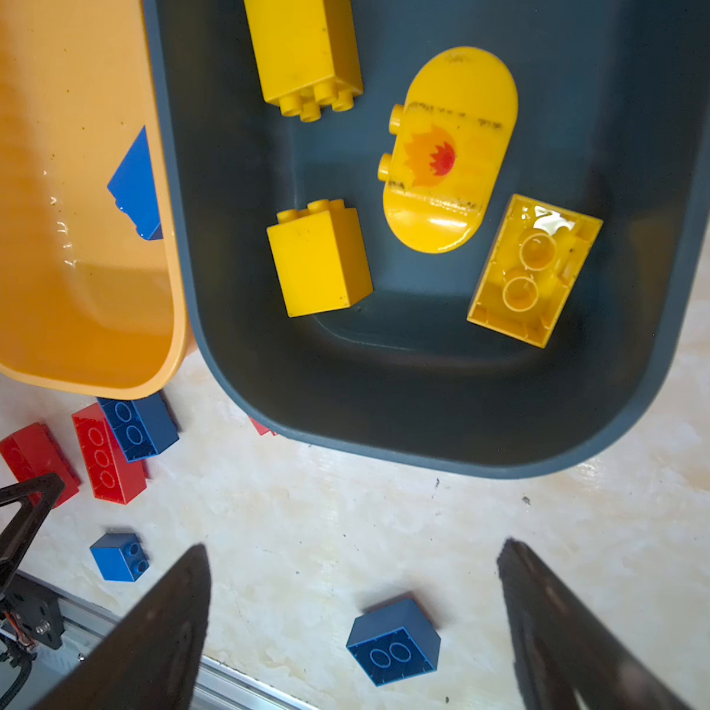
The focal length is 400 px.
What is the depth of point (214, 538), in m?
0.299
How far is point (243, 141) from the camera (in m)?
0.172
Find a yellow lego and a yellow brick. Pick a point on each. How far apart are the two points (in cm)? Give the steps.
Yellow lego: pixel (545, 240), depth ≈ 14.8 cm
Yellow brick: pixel (304, 40), depth ≈ 14.6 cm
Offset across the image ≈ 11.3 cm
Depth offset = 14.8 - 14.6 = 0.2 cm
Distance = √(offset across the image² + depth offset²) = √(11.3² + 0.2²) = 11.3 cm
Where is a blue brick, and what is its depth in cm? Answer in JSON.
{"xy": [394, 642], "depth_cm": 23.6}
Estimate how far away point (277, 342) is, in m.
0.196
